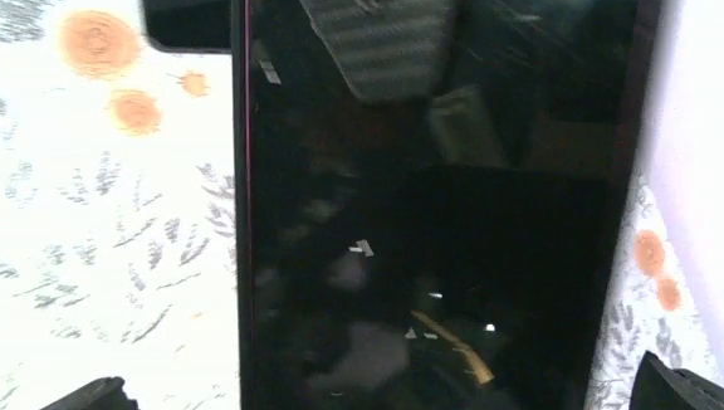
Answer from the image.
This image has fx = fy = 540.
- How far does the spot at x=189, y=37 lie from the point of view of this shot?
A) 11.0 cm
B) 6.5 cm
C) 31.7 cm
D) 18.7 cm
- C
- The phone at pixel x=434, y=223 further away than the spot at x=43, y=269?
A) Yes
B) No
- B
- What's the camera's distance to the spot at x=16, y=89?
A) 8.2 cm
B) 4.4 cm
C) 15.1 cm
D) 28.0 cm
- D
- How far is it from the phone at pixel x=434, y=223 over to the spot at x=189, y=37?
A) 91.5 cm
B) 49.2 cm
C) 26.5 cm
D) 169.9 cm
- C
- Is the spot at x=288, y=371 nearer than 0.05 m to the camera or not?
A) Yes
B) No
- B
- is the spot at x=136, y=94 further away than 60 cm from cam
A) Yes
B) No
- B
